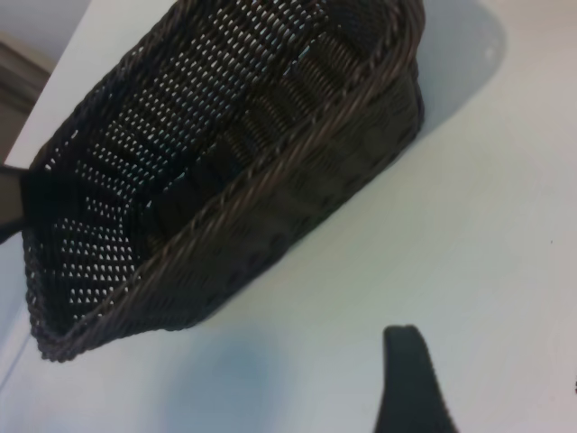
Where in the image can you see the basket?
(234, 172)

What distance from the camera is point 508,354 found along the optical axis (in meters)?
0.222

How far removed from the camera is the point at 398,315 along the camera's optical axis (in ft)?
0.847

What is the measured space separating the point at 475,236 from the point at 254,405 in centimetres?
16.4

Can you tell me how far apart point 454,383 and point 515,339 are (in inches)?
1.42

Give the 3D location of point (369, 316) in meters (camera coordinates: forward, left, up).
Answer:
(0.267, -0.045, -0.063)

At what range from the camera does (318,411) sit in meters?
0.258

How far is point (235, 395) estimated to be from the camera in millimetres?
293

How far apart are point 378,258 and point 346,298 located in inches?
1.21

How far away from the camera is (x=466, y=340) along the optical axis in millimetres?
235

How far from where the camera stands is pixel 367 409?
9.61 inches

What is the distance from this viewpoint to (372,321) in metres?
0.265

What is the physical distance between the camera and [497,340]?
227 millimetres

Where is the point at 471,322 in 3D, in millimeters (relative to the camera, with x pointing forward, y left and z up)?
(237, -91, -59)

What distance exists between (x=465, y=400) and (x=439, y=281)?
0.061 metres
